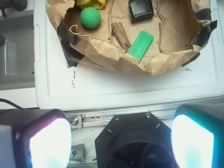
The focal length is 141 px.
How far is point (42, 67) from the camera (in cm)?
29.1
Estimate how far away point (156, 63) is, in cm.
19.0
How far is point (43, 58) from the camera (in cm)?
29.3
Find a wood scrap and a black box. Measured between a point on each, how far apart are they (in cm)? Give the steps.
Wood scrap: at (121, 34), depth ≈ 28.0 cm
Black box: at (140, 9), depth ≈ 27.9 cm
Offset across the image ≈ 6.5 cm
Depth offset = 28.0 - 27.9 = 0.1 cm
Distance = √(offset across the image² + depth offset²) = √(6.5² + 0.1²) = 6.5 cm
